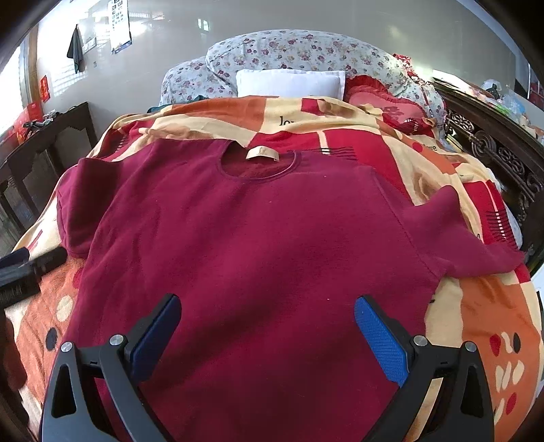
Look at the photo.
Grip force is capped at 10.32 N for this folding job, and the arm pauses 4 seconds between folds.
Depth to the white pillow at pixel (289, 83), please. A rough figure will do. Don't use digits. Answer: Five hundred eighty-seven millimetres
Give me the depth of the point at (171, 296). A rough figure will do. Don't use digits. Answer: Ninety-eight millimetres
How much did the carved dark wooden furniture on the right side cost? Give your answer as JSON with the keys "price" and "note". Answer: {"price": null, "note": "The photo doesn't show what it cost, so I can't tell."}
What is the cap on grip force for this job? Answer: The grip force is capped at 10.32 N.
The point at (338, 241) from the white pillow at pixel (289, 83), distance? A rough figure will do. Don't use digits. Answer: Six hundred seventy-four millimetres
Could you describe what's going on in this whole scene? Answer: A piece of maroon clothing is laid out on a bed with a colourful orange, cream and red patterned cover, with pillows at the far end. Black gripper fingers with blue inner pads reach in from the bottom, and a blurry dark hand-like shape shows at the left edge. There is dark wooden furniture on both sides of the bed.
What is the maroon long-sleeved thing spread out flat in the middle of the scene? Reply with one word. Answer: Shirt
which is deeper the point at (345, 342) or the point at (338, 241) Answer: The point at (338, 241)
